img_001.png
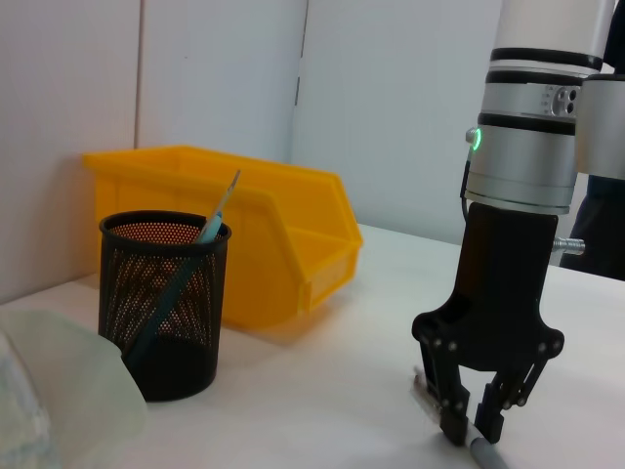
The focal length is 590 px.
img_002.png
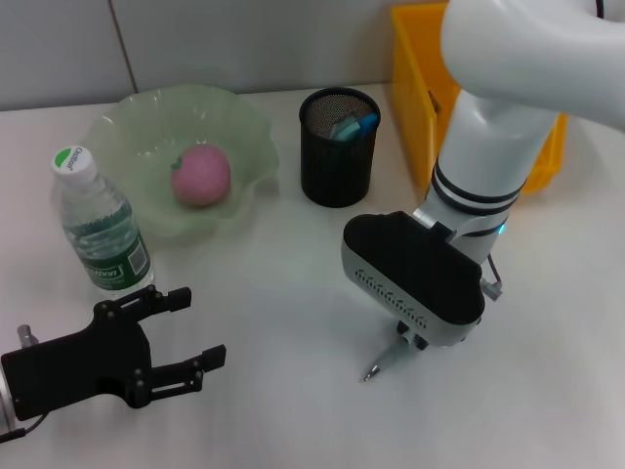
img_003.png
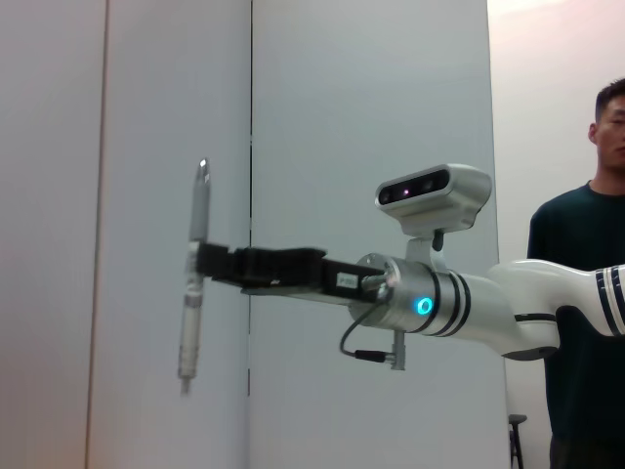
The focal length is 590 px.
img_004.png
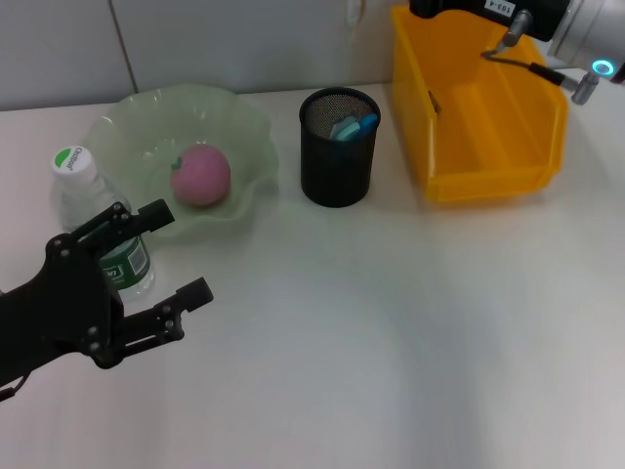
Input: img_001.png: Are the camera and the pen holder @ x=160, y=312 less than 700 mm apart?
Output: yep
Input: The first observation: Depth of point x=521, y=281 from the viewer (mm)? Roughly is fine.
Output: ~315 mm
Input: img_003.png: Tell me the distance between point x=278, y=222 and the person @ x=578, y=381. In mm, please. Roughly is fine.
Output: ~1047 mm
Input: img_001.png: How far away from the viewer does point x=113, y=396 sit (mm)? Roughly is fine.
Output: ~288 mm
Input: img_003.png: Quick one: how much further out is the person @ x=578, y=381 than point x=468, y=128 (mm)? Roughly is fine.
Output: ~679 mm
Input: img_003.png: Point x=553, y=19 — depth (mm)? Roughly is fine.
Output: ~2809 mm
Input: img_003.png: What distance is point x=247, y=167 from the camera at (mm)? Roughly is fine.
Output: ~1019 mm
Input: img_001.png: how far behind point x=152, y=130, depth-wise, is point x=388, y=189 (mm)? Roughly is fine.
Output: ~299 mm
